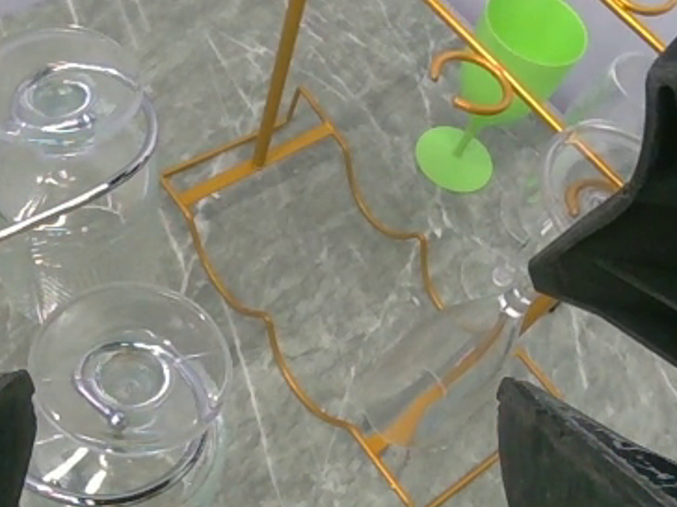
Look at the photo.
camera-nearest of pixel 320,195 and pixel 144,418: pixel 144,418
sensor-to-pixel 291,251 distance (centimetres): 66
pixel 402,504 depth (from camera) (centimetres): 57
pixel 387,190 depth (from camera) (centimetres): 72
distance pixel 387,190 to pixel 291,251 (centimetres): 11
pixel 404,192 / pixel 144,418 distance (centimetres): 53
